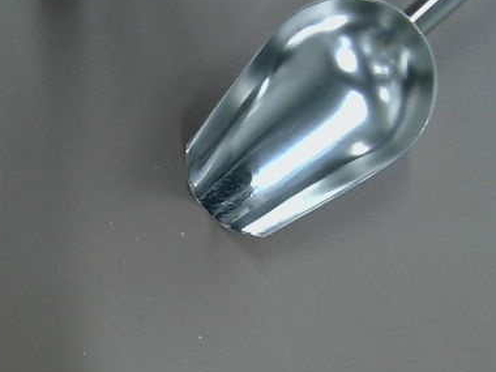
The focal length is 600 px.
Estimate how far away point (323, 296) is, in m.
0.36
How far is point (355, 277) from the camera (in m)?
0.37
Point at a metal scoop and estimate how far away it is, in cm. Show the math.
Location: (330, 102)
Endpoints: (306, 8), (428, 117)
Span in the image = √((428 − 306)² + (117 − 8)²) = 164 px
True span ≈ 9.1 cm
Depth = focal length × true span / span in the image = 600 × 9.1 / 164 = 33.3 cm
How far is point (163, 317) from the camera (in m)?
0.36
